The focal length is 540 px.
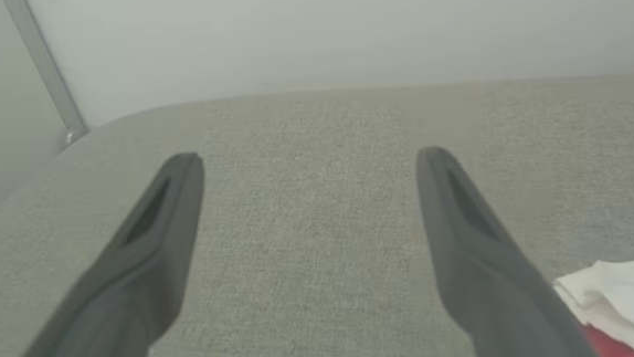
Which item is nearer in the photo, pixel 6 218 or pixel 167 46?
pixel 6 218

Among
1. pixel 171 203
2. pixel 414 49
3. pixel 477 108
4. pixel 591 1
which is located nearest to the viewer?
pixel 171 203

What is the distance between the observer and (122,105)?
28.15 inches

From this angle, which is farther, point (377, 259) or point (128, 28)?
point (128, 28)

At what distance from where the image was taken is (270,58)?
62.0 centimetres

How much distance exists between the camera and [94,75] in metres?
0.696

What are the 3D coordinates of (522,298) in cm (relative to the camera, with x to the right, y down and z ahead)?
(2.8, 1.6, 7.3)

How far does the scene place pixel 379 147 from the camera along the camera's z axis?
343 millimetres

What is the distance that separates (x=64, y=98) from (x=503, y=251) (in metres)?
0.736

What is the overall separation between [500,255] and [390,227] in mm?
196

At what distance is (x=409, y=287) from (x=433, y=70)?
15.24 inches

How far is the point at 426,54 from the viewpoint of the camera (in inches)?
22.51

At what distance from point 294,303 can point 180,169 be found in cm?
16.2

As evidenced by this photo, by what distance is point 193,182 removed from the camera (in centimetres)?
9.8

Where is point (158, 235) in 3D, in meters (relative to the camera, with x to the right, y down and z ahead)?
(-0.024, 0.009, 0.085)

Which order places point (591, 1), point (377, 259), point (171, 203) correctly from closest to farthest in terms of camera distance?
point (171, 203), point (377, 259), point (591, 1)

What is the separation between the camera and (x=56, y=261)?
317 millimetres

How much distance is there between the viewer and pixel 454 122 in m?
0.354

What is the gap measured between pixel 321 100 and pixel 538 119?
0.545ft

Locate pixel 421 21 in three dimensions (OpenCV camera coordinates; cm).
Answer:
(10.9, -16.4, 55.1)

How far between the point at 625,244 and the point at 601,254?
0.013 metres

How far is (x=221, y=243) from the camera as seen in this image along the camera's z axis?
11.56 inches
